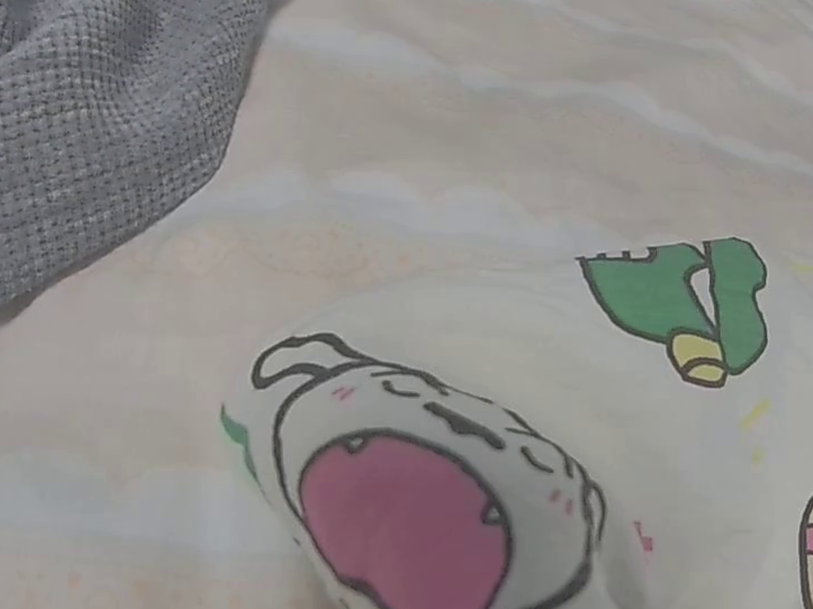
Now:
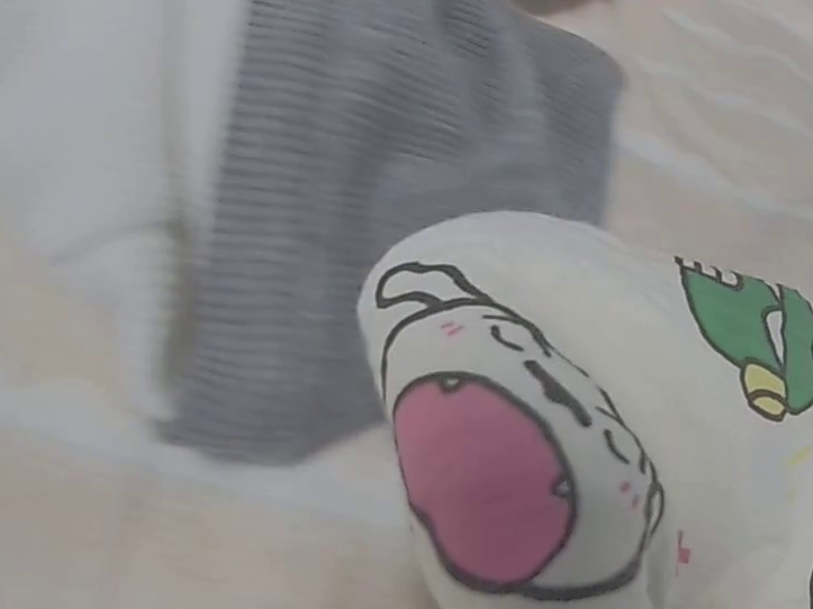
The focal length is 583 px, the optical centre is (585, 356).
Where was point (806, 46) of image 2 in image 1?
out of view
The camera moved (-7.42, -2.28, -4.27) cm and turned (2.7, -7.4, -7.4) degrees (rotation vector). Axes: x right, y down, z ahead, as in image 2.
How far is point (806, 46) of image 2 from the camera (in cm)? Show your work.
Same point in image 1: out of view, so can't triangulate
Depth by eye ≈ 36.6 cm
